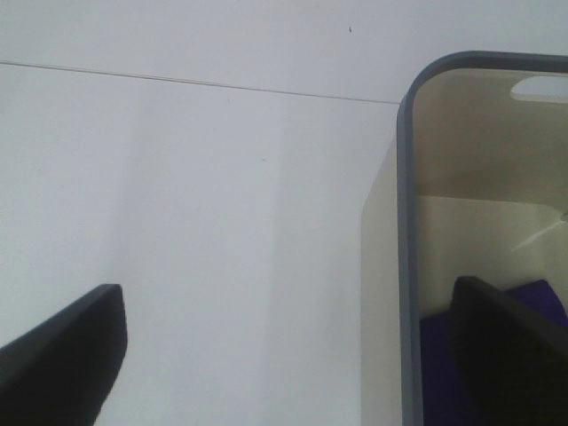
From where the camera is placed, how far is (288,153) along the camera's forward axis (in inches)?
18.25

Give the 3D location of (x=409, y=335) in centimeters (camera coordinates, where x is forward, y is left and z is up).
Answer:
(21.3, -6.0, -6.6)

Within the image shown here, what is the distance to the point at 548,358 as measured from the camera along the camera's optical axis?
0.265 feet

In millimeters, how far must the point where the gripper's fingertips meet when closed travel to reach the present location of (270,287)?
308

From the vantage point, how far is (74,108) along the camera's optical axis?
471 mm

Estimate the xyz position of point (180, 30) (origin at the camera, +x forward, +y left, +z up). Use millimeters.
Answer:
(502, 116, 188)

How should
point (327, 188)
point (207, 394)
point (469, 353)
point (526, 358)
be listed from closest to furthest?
point (526, 358) → point (469, 353) → point (207, 394) → point (327, 188)

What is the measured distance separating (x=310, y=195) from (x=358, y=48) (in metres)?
0.184

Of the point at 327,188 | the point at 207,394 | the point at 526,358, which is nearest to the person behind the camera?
the point at 526,358

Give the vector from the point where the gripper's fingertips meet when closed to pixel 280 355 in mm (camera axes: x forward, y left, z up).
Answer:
(285, 3, -112)

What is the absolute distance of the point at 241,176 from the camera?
17.91 inches

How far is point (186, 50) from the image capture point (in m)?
0.496

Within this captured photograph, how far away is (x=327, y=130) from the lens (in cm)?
47.2

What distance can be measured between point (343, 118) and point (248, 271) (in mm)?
190

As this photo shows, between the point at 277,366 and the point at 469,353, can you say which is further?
the point at 277,366

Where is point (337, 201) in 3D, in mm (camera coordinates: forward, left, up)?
(449, -54, -3)

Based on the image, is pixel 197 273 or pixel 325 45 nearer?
pixel 197 273

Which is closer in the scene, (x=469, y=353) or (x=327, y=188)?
(x=469, y=353)

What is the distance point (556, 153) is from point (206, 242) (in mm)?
315

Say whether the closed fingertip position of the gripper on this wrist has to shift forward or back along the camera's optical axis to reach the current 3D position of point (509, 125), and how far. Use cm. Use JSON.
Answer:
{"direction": "forward", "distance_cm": 21.0}

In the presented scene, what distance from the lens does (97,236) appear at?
1.419 ft

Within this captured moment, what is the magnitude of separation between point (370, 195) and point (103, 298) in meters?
0.361

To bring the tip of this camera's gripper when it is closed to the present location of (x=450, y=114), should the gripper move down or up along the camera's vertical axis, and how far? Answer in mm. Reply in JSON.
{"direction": "up", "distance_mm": 91}

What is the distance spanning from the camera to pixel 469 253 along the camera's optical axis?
43.3cm

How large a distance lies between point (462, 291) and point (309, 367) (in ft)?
1.047

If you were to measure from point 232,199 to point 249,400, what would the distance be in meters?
0.187

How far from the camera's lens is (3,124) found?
46.4 centimetres
